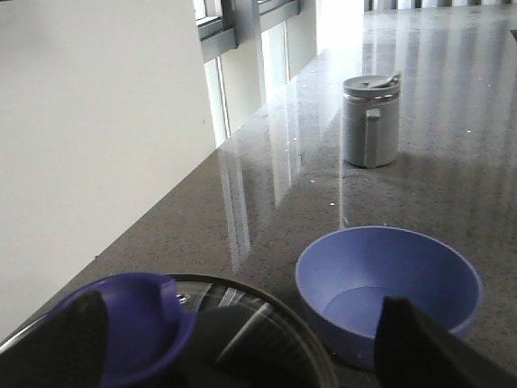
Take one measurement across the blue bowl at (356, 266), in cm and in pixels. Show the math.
Real size ≈ 14.6 cm
Edge pixels: (307, 316), (467, 260)
Size in the image = √((467 - 307)² + (316 - 260)²) = 170 px
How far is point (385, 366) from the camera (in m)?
0.105
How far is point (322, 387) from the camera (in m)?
0.192
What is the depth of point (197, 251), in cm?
53.7
